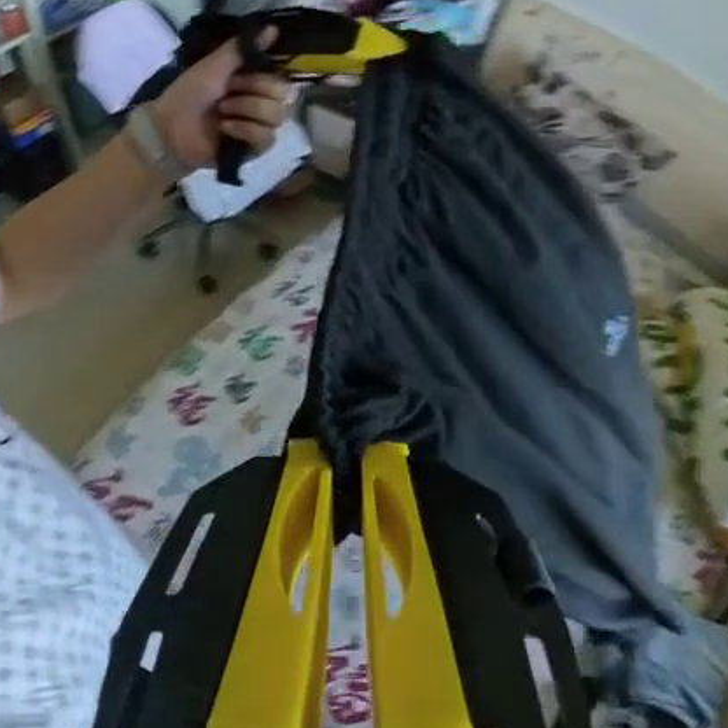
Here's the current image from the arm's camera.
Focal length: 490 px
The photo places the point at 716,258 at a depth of 1.53 m.
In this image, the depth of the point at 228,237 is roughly 1.88 m.
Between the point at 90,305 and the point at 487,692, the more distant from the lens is the point at 90,305.
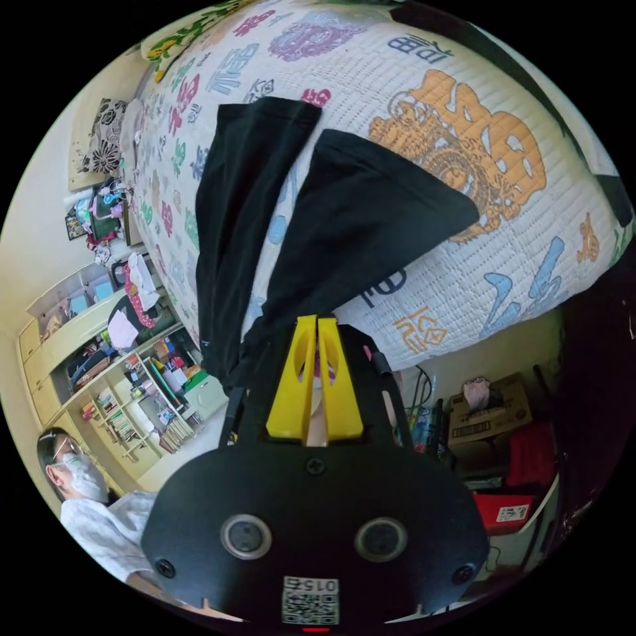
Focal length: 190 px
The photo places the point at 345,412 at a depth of 0.06 m.
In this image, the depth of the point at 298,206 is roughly 0.18 m.
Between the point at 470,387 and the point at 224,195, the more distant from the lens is the point at 470,387.
